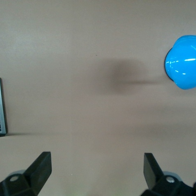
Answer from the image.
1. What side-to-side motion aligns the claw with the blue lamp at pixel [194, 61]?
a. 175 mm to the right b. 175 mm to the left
a.
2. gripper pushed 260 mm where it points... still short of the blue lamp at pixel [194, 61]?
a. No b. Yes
a.
